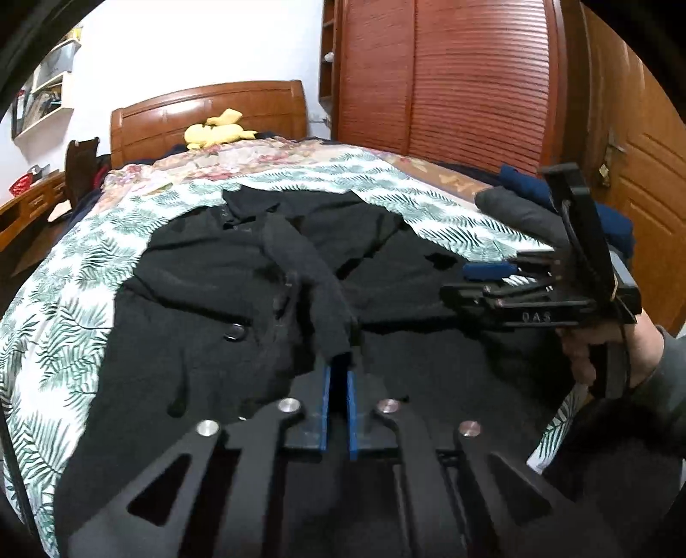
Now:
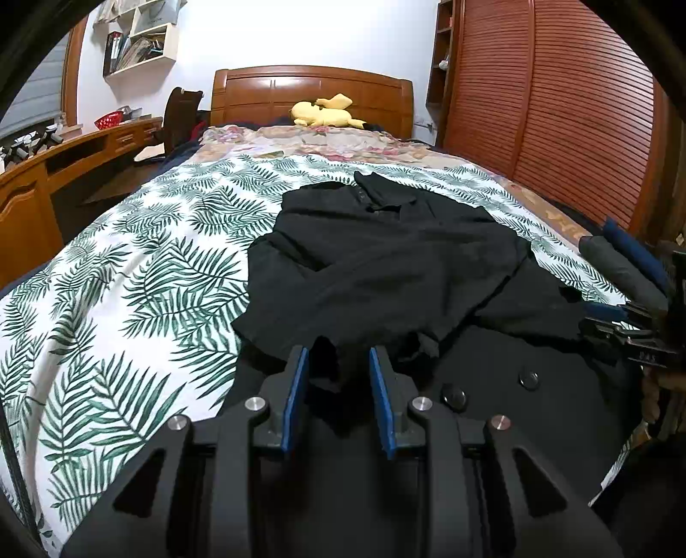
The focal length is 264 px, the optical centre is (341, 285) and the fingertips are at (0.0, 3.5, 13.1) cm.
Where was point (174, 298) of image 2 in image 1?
[66, 354]
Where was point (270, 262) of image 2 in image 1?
[121, 308]
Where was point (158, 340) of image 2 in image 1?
[56, 391]
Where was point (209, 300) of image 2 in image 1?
[88, 351]
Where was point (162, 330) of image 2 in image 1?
[59, 383]
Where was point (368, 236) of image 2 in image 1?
[214, 256]
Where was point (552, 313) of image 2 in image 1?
[403, 291]
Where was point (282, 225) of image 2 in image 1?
[137, 267]
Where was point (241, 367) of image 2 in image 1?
[101, 403]
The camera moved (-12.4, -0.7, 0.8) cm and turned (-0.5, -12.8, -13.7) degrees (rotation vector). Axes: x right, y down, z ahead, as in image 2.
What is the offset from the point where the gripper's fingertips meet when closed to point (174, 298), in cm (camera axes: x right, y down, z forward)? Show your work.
Same point in image 1: (66, 354)
Lens distortion: too large to triangulate
Estimated depth ≈ 24.2 cm
Right of the camera ≈ -17.8 cm
Down from the camera ≈ 1.3 cm
From the fingertips = (right, down, depth) - fingertips = (-17.8, 1.3, 24.2) - (0.0, 3.5, 13.1) = (-17.8, -2.2, 11.1) cm
Between the fingers? no
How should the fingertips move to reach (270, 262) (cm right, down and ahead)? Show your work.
Same point in image 1: (121, 308)
Lens distortion: too large to triangulate
Estimated depth ≈ 28.2 cm
Right of the camera ≈ -7.8 cm
Down from the camera ≈ -2.5 cm
From the fingertips = (right, down, depth) - fingertips = (-7.8, -2.5, 28.2) - (0.0, 3.5, 13.1) = (-7.8, -6.0, 15.1) cm
Between the fingers? no
